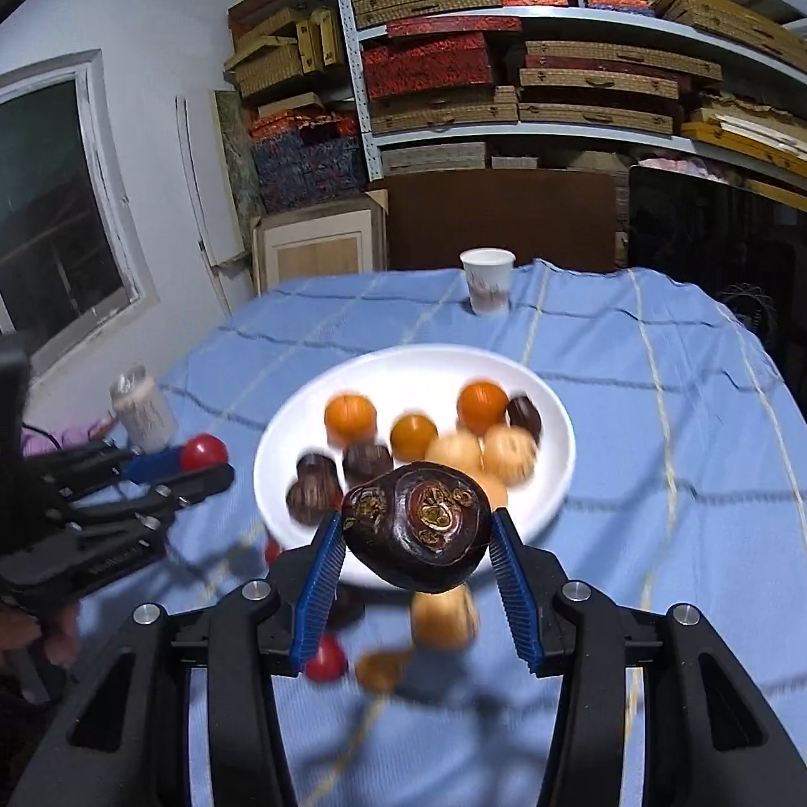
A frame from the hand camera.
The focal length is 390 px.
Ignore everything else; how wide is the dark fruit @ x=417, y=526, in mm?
44 millimeters.
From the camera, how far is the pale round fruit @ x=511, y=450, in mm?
271 millimeters.
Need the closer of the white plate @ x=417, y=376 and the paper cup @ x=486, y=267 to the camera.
The white plate.
